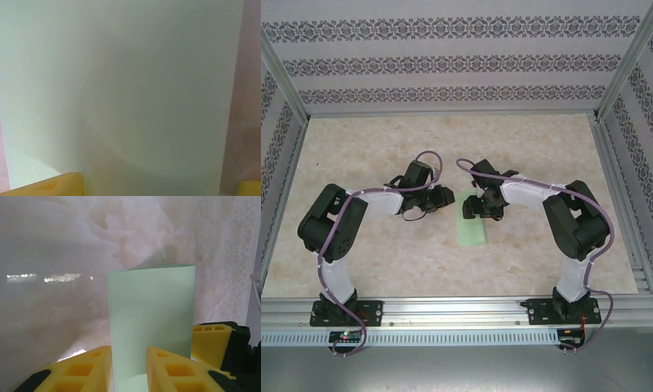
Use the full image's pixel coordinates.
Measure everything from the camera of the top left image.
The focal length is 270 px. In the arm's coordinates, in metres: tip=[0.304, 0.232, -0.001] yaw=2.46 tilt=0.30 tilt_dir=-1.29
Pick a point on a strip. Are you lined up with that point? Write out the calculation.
Strip: pixel (117, 53)
Where the gripper would land: (167, 185)
Gap right in the image ~ -0.011 m
Gap up in the image ~ 0.047 m
Image right, in the arm's axes = (cos(yaw), sin(yaw)) = (cos(2.46), sin(2.46)) = (-0.777, 0.630)
Image up, in the arm's axes = (-sin(yaw), cos(yaw)) = (-0.630, -0.777)
Move = gap right * image right + gap up * image up = -0.011 * (-0.777, 0.630) + 0.047 * (-0.630, -0.777) = (-0.021, -0.043) m
Goal = tip + move = (0.304, 0.232) + (-0.021, -0.043) = (0.283, 0.189) m
Distance to move = sqrt((-0.021)**2 + (-0.043)**2) = 0.048 m
Lined up (within 0.02 m)? 0.048 >= 0.02, so no
